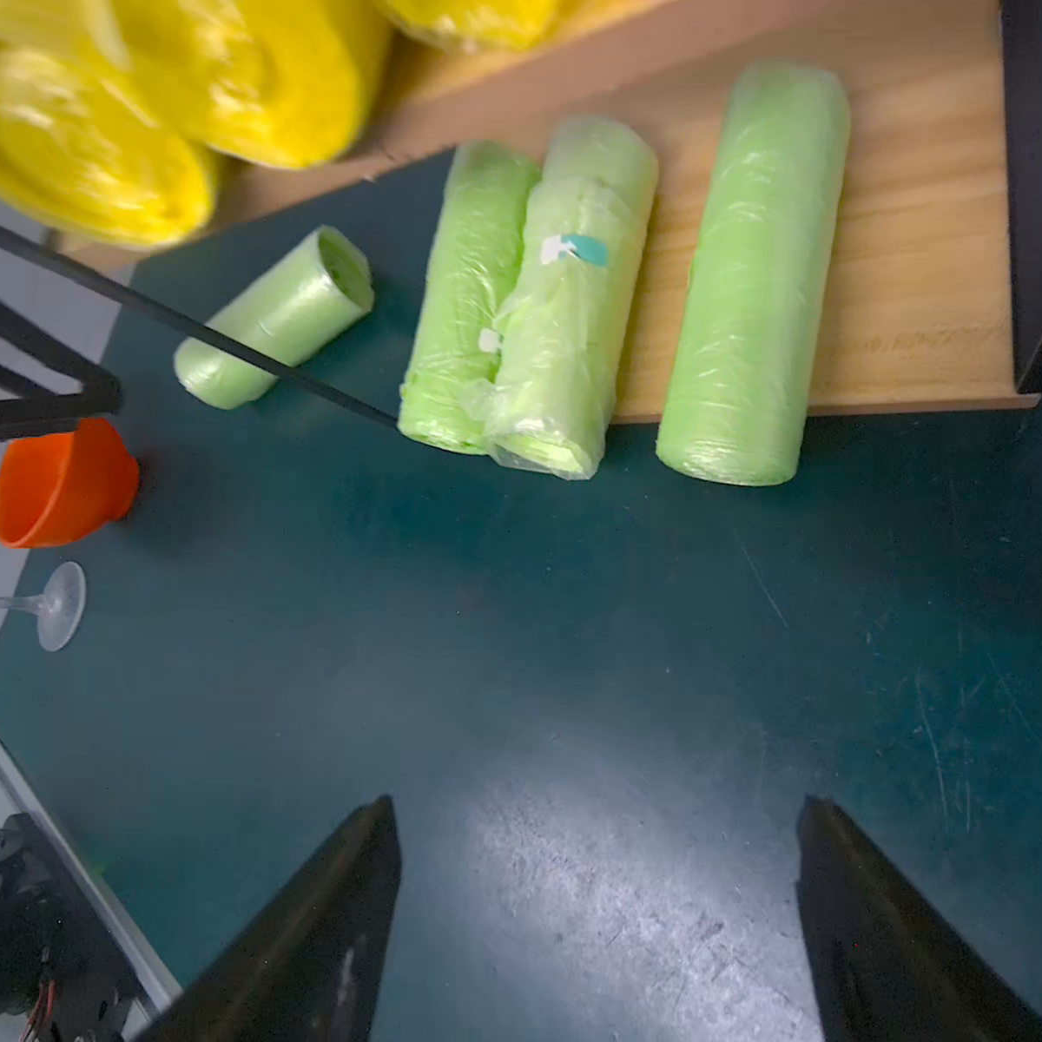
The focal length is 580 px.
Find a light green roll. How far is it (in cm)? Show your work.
Pixel: (563, 313)
Endpoints: (516, 285), (630, 307)
Size in the image = sqrt((630 - 516)^2 + (307 - 285)^2) = 116 px
Real size ≈ 4.9 cm
Depth = focal length * real size / size in the image = 580 * 4.9 / 116 = 24.5 cm
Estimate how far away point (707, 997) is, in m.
0.214
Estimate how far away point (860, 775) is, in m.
0.207
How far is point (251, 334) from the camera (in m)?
0.378
